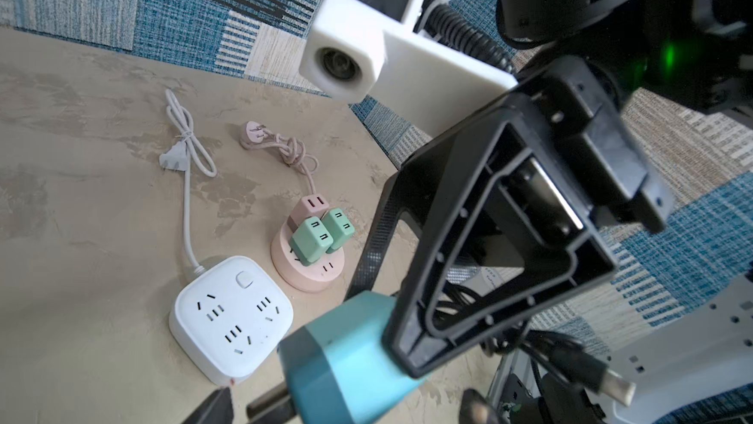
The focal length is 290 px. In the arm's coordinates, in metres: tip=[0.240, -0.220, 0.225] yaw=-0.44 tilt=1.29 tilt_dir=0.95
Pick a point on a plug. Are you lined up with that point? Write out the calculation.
Plug: at (342, 367)
Where the gripper would land if it went straight down: (343, 371)
Error right in the image ≈ -0.007 m
Error up in the image ≈ -0.002 m
Image right, in the arm's axes = (cos(yaw), sin(yaw)) = (cos(-0.44), sin(-0.44)) = (0.905, -0.426)
Image up, in the arm's axes = (-sin(yaw), cos(yaw)) = (0.426, 0.905)
Move = error right × image right + error up × image up = -0.007 × (0.905, -0.426) + (-0.002) × (0.426, 0.905) = (-0.007, 0.001) m
Goal = tip + move = (0.240, -0.220) + (-0.007, 0.001) = (0.233, -0.219) m
Length of the move = √((-0.007)² + 0.001²) = 0.007 m
Lined up (within 0.02 m)? 0.007 < 0.02, so yes
